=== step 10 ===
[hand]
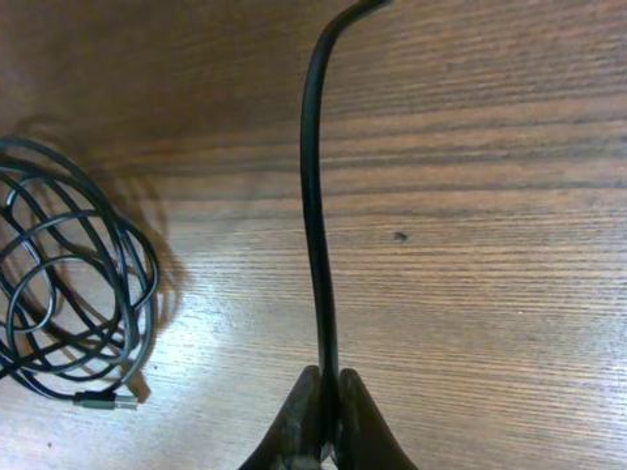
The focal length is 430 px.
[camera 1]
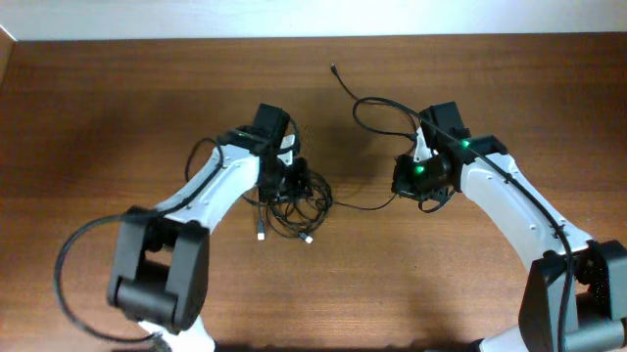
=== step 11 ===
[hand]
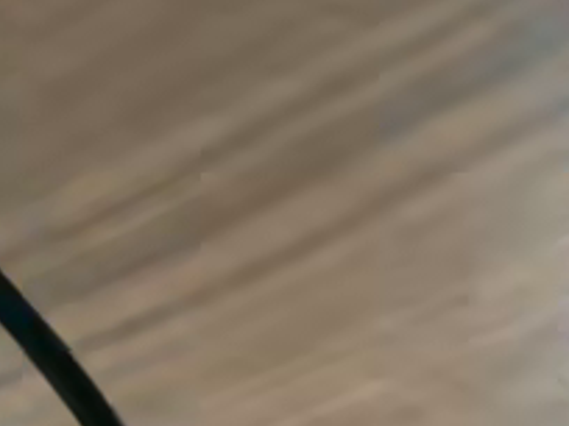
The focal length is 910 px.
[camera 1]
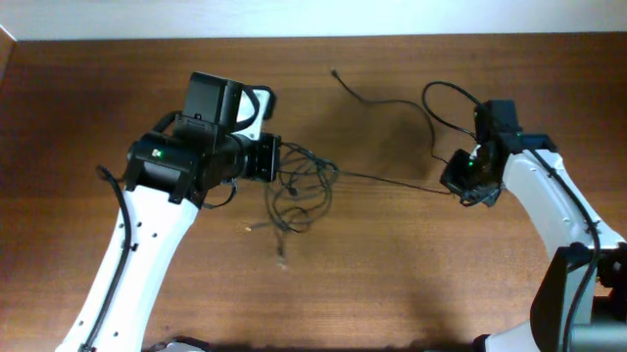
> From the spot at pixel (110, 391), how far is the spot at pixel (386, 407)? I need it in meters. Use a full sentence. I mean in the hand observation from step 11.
From the spot at pixel (110, 391) to the spot at pixel (386, 407) it is 0.049 m.
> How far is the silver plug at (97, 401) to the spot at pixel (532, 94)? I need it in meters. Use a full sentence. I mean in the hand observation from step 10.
The distance of the silver plug at (97, 401) from the spot at pixel (532, 94) is about 0.287 m.
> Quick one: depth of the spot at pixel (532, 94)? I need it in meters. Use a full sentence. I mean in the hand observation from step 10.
From where the picture was taken, the spot at pixel (532, 94) is about 0.128 m away.
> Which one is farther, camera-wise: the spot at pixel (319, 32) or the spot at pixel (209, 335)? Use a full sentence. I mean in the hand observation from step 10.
Of the spot at pixel (319, 32) and the spot at pixel (209, 335), the one sitting further away is the spot at pixel (209, 335).
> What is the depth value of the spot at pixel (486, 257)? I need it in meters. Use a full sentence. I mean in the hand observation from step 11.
The spot at pixel (486, 257) sits 0.148 m from the camera.
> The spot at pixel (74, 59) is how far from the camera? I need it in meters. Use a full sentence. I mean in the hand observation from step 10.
Measured from the camera, the spot at pixel (74, 59) is 0.197 m away.
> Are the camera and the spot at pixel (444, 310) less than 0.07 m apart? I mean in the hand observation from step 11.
no
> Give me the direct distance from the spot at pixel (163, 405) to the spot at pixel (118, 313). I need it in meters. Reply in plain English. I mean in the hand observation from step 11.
Straight-line distance, the spot at pixel (163, 405) to the spot at pixel (118, 313): 0.019 m.
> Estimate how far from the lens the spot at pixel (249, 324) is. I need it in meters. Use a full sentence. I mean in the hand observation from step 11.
The scene depth at the spot at pixel (249, 324) is 0.154 m.
